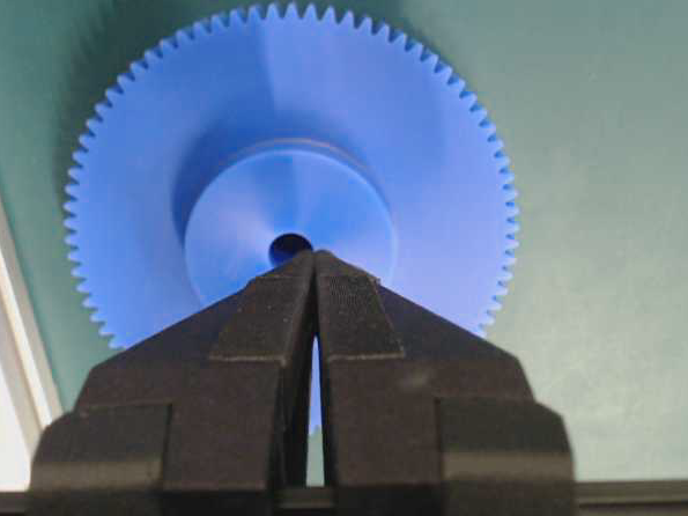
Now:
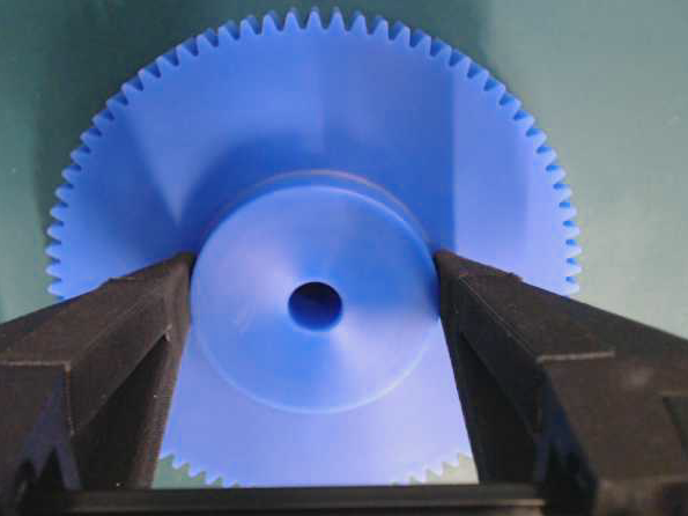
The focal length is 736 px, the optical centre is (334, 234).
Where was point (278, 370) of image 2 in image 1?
hidden
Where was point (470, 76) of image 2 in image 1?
[407, 50]
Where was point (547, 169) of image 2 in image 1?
[480, 125]
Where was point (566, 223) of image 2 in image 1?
[501, 171]
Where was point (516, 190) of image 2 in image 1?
[453, 145]
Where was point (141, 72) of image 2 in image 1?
[133, 65]
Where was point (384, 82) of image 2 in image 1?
[333, 60]
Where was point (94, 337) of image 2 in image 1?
on the gripper
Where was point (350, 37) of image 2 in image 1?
[303, 25]
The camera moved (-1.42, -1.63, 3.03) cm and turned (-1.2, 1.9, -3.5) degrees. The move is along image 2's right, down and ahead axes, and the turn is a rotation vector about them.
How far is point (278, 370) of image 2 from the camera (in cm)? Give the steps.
Match in image 1: hidden, so can't triangulate
Depth by eye ≈ 16.6 cm
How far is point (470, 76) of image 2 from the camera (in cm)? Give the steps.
Match in image 1: (407, 50)
Lens distortion: small
Corrected for the turn = (407, 50) rotated by (1.2, -1.9, 3.5) degrees = (394, 38)
Shift in x = 394 − 470 = -76 px
Pixels from centre = 394 − 334 = 60 px
Depth = (focal length × move right − pixels from centre × move ahead) / shift = (736 × (-1.42) − 60 × 3.03) / (-76) = (-1045.12 − 181.8) / (-76) = -1226.92 / (-76) = 16.1 cm
